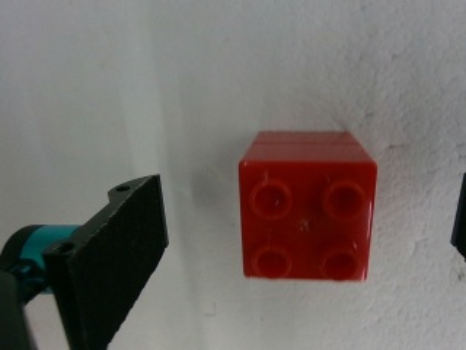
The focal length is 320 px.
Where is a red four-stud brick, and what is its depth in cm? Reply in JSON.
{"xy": [306, 213], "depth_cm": 7.9}
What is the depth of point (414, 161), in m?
0.112
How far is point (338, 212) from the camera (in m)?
0.078
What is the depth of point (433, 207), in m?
0.117
